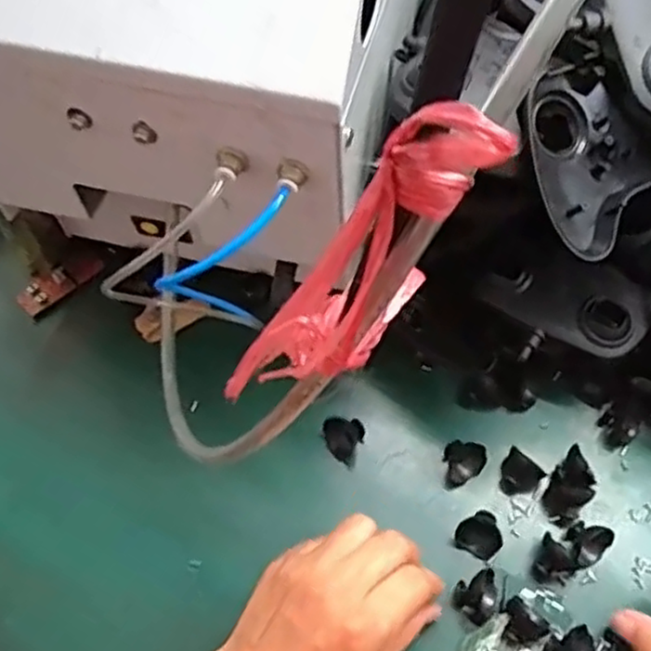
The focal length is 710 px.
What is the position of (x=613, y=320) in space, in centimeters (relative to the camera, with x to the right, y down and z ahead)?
(17.3, -0.3, 41.5)

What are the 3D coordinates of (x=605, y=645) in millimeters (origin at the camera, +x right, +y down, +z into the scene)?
(154, 176, 371)

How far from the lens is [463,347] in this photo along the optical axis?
454 millimetres

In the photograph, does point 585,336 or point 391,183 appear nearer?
point 391,183

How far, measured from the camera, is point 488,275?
438 mm

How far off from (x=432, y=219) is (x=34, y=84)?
23.4 cm

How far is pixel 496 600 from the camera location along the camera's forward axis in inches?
15.26

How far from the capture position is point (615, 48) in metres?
0.33

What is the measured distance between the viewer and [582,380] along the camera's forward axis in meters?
0.44

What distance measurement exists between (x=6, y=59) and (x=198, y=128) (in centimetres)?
8.8

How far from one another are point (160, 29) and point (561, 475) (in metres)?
0.32

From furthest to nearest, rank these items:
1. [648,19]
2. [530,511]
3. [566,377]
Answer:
[566,377]
[530,511]
[648,19]

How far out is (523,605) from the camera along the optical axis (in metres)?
0.38

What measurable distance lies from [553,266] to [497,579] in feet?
0.62

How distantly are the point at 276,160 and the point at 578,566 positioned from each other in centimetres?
27.9

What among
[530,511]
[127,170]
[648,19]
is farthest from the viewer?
[530,511]

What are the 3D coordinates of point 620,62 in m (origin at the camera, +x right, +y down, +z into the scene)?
(0.135, -0.120, 0.322)

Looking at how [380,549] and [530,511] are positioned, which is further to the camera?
[530,511]

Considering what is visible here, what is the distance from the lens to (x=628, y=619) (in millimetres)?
339

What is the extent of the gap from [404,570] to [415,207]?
221mm

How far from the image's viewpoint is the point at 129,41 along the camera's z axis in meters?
0.32

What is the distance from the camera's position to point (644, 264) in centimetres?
43.9

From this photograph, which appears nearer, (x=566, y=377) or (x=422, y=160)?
(x=422, y=160)
